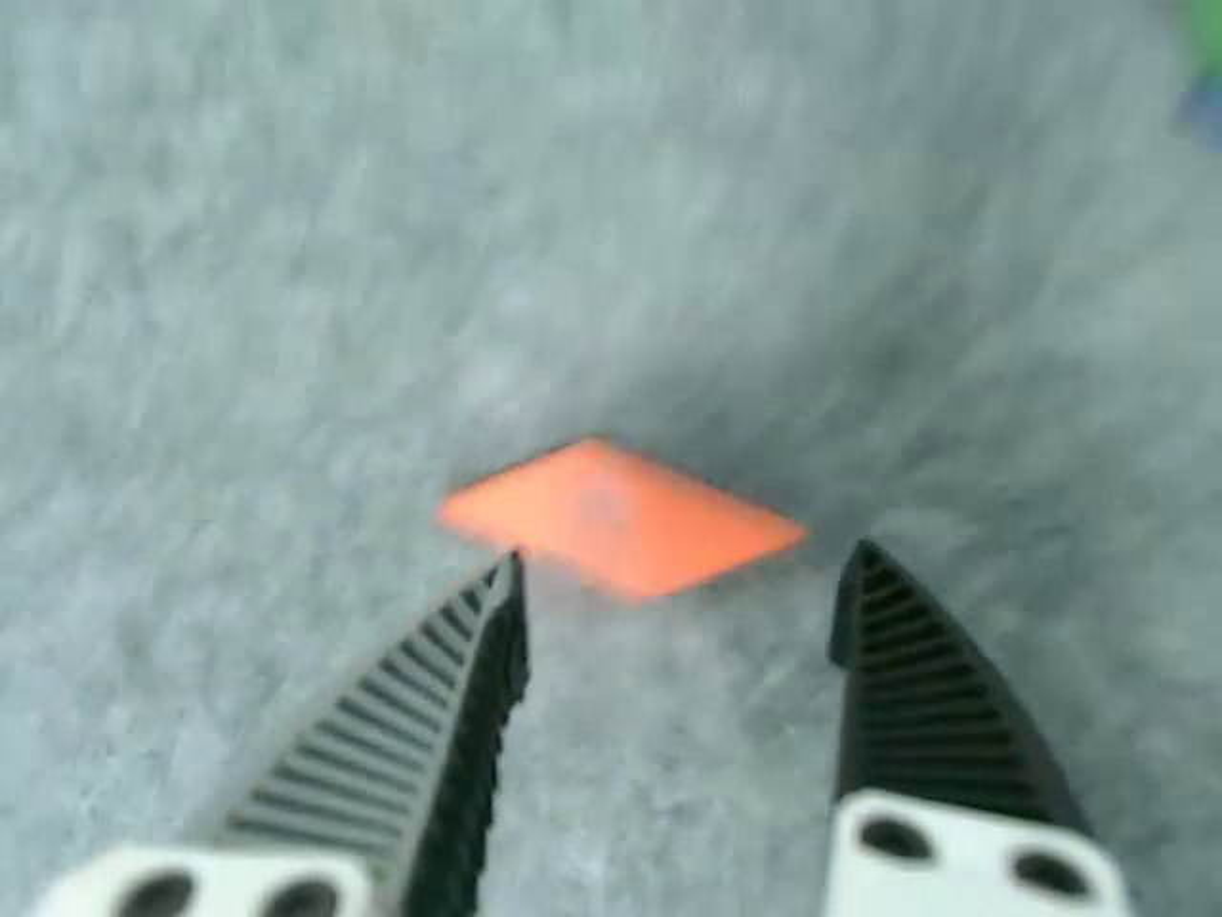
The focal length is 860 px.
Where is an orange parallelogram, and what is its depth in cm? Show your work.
Location: (623, 516)
Endpoints: (596, 587), (648, 459)
Size in the image = √((648 - 596)² + (587 - 459)²) = 138 px
True size ≈ 2.9 cm
Distance from the camera = focal length · true size / size in the image = 860 · 2.9 / 138 = 18.1 cm
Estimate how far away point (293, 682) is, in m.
0.19
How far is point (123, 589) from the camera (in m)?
0.19
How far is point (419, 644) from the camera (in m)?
0.10
